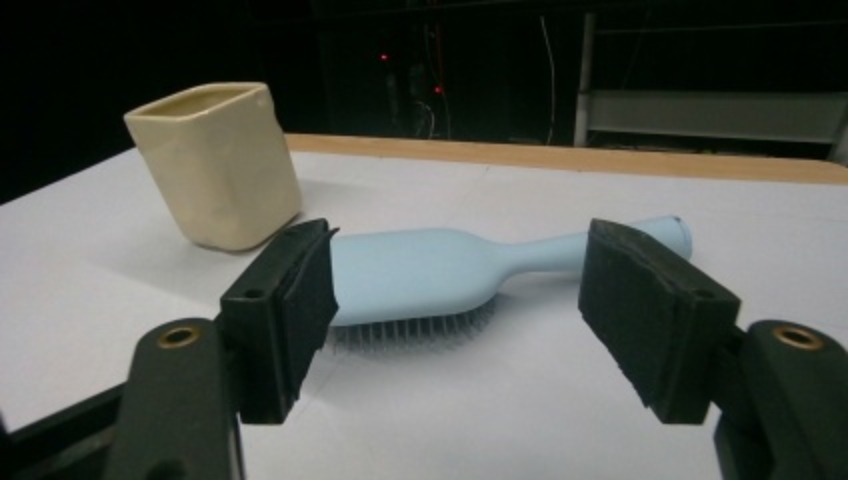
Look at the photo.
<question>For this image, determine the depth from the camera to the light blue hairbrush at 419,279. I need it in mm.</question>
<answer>Close to 213 mm.</answer>
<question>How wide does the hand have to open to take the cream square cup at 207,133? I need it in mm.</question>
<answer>My estimate is 96 mm.</answer>
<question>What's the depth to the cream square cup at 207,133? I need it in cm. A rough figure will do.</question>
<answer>28 cm from the camera.</answer>
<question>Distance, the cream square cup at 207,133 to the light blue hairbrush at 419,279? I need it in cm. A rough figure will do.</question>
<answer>That's roughly 17 cm.</answer>
